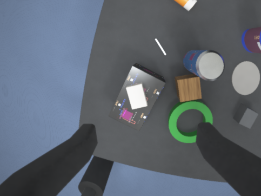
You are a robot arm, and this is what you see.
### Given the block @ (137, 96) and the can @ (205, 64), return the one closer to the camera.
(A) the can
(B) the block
(A) the can

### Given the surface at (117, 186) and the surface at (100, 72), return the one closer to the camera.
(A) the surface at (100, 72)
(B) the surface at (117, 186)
(A) the surface at (100, 72)

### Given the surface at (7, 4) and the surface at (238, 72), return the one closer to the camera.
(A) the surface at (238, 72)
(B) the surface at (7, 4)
(A) the surface at (238, 72)

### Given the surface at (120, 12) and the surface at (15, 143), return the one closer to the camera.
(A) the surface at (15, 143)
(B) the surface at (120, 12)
(B) the surface at (120, 12)

